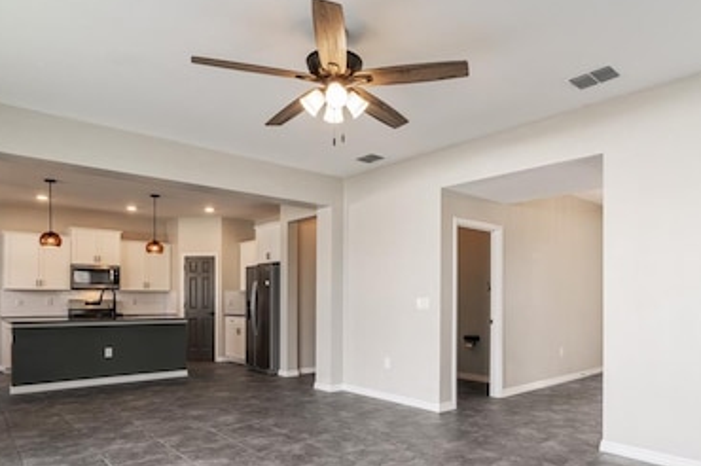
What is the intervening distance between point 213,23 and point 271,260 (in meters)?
5.21

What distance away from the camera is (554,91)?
368 cm

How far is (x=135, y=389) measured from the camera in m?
6.46

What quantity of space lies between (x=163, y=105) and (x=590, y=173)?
3.83m

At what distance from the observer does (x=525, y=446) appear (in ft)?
11.9

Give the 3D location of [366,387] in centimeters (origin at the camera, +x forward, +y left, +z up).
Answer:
(582, -24, -202)

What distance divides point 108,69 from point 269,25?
1372 mm

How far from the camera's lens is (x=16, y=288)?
8.32m

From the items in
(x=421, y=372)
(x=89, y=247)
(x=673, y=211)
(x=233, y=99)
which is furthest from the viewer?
(x=89, y=247)

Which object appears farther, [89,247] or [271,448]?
[89,247]

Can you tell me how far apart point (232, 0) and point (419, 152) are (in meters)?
2.94

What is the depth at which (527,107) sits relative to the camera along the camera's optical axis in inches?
157

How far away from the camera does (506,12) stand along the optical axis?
9.08 feet

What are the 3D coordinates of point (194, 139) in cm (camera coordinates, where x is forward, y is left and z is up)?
(513, 153, 89)

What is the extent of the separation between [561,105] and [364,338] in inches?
139

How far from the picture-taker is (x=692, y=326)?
311cm

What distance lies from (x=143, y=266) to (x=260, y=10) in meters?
7.69

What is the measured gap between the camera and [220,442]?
394cm

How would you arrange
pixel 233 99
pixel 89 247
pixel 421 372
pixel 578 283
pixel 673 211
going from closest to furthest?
pixel 673 211
pixel 233 99
pixel 421 372
pixel 578 283
pixel 89 247

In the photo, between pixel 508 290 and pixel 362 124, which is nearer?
pixel 362 124

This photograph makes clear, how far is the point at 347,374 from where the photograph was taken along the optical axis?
6.15 meters

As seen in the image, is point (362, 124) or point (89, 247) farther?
point (89, 247)

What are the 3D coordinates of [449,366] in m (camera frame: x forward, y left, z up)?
(5.02, -1.14, -1.52)
